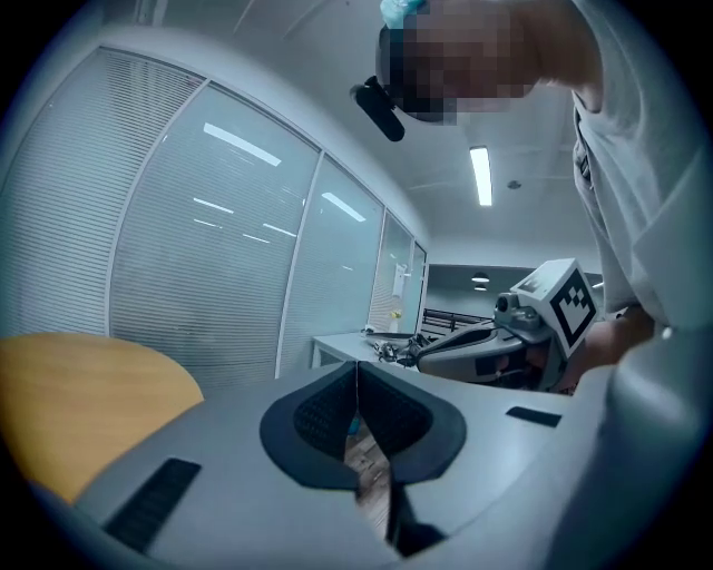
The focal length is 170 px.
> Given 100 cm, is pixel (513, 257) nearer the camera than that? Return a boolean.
false
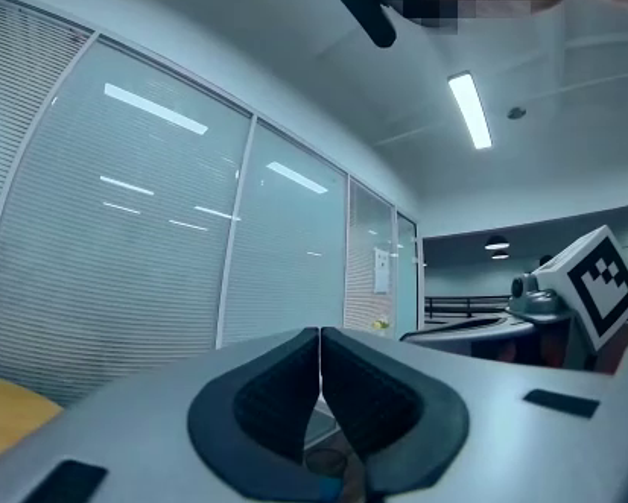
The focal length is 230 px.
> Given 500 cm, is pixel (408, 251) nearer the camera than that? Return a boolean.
true
